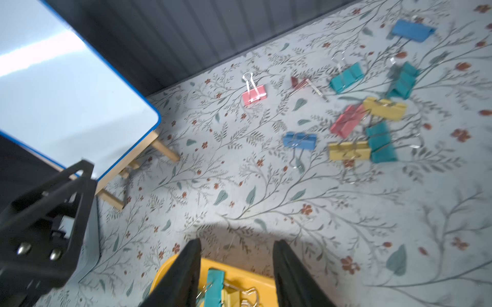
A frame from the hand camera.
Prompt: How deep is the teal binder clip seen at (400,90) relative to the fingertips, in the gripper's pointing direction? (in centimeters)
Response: About 20.8 centimeters, forward only.

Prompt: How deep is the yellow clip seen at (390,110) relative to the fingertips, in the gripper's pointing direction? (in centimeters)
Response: About 18.8 centimeters, forward only.

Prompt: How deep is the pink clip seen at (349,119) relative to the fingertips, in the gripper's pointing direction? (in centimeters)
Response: About 19.7 centimeters, forward only.

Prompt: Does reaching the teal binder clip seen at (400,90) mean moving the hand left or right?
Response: Hmm, right.

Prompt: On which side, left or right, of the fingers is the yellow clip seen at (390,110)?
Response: Easy: right.

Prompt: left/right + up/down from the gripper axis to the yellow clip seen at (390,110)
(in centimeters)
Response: In the tool frame, pointing the fingers straight at the yellow clip seen at (390,110) calls for a shift of 22.0 centimeters to the right and 2.4 centimeters up.

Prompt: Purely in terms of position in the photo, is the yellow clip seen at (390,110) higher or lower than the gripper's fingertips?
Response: The yellow clip seen at (390,110) is higher in the photo.

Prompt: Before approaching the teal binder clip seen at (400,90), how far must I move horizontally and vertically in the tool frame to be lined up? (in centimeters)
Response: To center the teal binder clip seen at (400,90) on the tool axis, the gripper moves 24.1 centimeters to the right and 4.8 centimeters up.

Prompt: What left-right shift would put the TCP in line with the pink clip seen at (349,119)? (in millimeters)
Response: For the pink clip seen at (349,119): 169 millimeters to the right.

